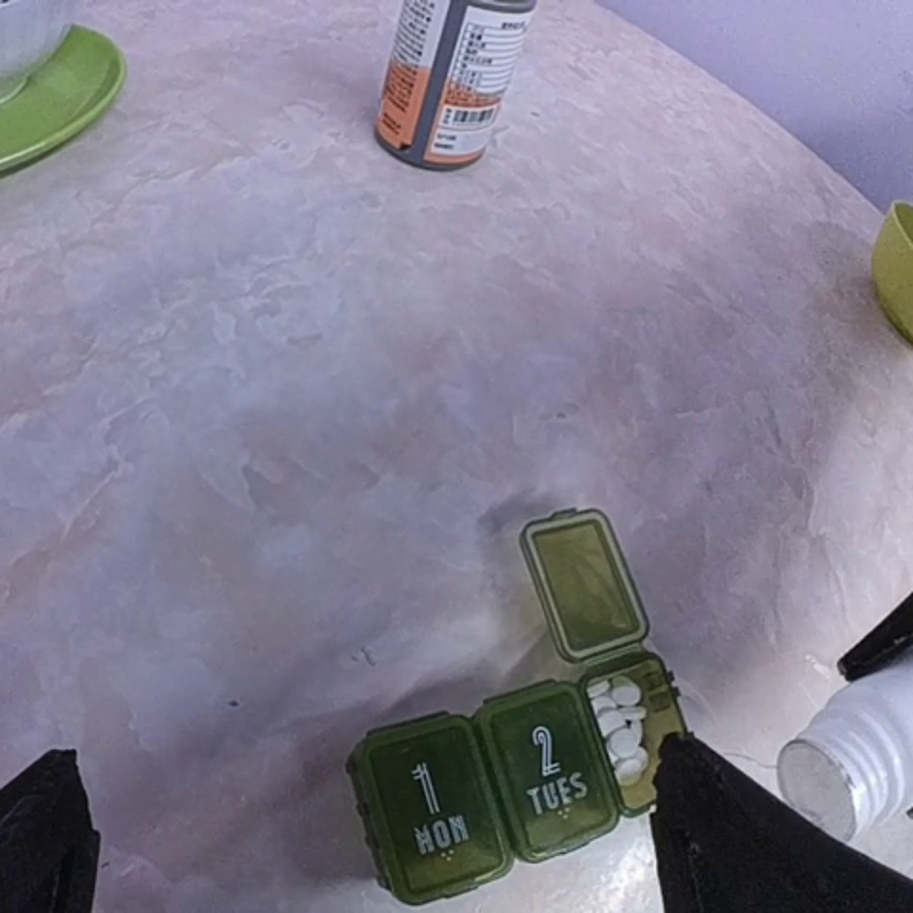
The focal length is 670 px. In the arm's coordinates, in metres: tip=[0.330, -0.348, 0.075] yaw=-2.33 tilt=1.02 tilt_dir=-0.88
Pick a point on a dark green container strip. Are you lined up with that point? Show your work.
Dark green container strip: at (457, 790)
Going straight down, the gripper lands at: (321, 807)
Gap right in the picture ~ 0.028 m
Gap up in the picture ~ 0.003 m
Picture right, in the arm's axes = (cos(yaw), sin(yaw)) = (cos(-2.33), sin(-2.33)) = (-0.688, -0.725)
Picture up, in the arm's axes = (-sin(yaw), cos(yaw)) = (0.725, -0.688)
Move = gap right * picture right + gap up * picture up = 0.028 * (-0.688, -0.725) + 0.003 * (0.725, -0.688) = (-0.017, -0.022) m
Target = tip + move = (0.330, -0.348) + (-0.017, -0.022) = (0.313, -0.370) m
Distance to move = sqrt((-0.017)**2 + (-0.022)**2) = 0.028 m
Lined up (within 0.02 m)? 0.028 >= 0.02, so no
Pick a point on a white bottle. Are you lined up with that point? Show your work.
White bottle: at (891, 733)
Going straight down, the gripper lands at: (321, 807)
Gap right in the picture ~ 0.100 m
Gap up in the picture ~ -0.003 m
Picture right, in the arm's axes = (cos(yaw), sin(yaw)) = (cos(-2.33), sin(-2.33)) = (-0.688, -0.725)
Picture up, in the arm's axes = (-sin(yaw), cos(yaw)) = (0.725, -0.688)
Move = gap right * picture right + gap up * picture up = 0.100 * (-0.688, -0.725) + (-0.003) * (0.725, -0.688) = (-0.071, -0.070) m
Target = tip + move = (0.330, -0.348) + (-0.071, -0.070) = (0.259, -0.418) m
Distance to move = sqrt((-0.071)**2 + (-0.070)**2) = 0.100 m
Lined up (within 0.02 m)? 0.100 >= 0.02, so no
